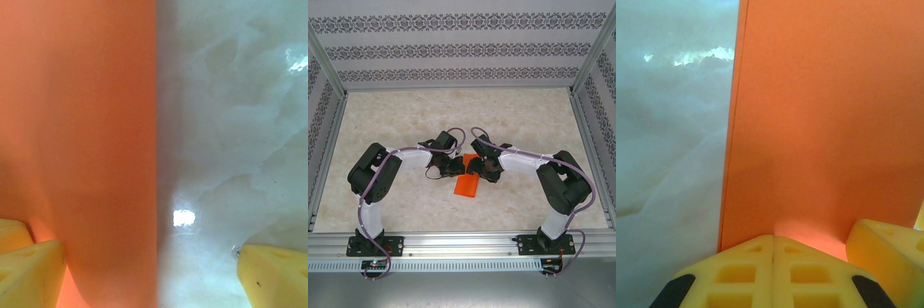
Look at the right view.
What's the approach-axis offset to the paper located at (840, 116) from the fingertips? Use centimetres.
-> 1.0 centimetres.
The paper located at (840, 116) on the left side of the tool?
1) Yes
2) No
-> 2
